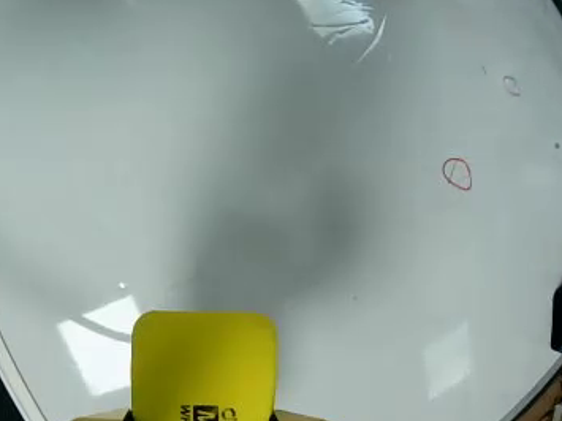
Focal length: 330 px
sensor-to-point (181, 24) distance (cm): 18.6
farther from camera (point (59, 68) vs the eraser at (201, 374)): point (59, 68)
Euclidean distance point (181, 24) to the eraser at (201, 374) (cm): 20.1
